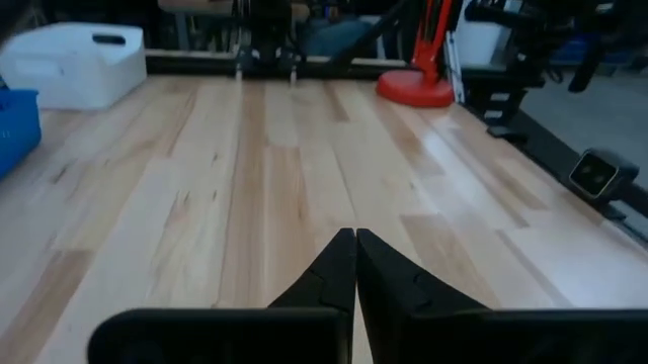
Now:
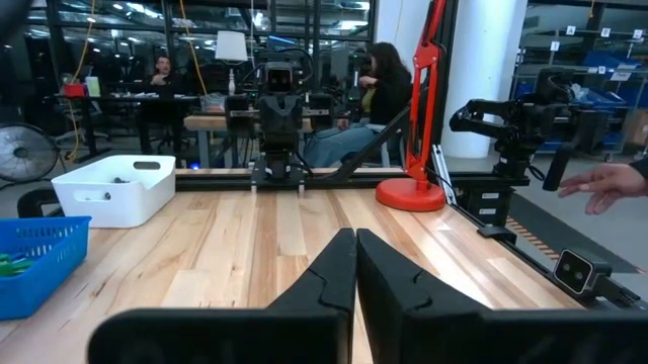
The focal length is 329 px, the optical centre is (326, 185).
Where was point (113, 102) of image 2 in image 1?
out of view
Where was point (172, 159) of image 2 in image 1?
[140, 32]
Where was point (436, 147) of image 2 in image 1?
[451, 34]
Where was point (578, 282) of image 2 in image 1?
[597, 185]
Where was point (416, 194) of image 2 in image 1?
[422, 89]
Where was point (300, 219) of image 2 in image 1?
[291, 110]
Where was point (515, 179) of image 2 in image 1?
[530, 80]
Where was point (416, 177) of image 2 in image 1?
[424, 68]
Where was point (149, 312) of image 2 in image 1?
on the gripper
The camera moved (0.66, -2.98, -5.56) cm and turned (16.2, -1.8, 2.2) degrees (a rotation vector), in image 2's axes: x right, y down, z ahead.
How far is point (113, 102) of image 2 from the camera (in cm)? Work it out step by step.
In image 1: out of view, so can't triangulate
Estimated depth ≈ 378.1 cm
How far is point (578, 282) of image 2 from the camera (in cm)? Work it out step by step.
In image 1: (597, 185)
Lens distortion: small
Corrected for the turn = (597, 185) rotated by (-16.2, 1.8, -2.2) degrees = (627, 270)
Parallax in x = 627 − 578 = 49 px
Pixels from centre = 627 − 326 = 301 px
Depth = (focal length × move right − pixels from centre × move ahead) / parallax = (329 × 0.66 − 301 × (-5.56)) / 49 = (217.14 − (-1673.56)) / 49 = 1890.7 / 49 = 38.6 cm
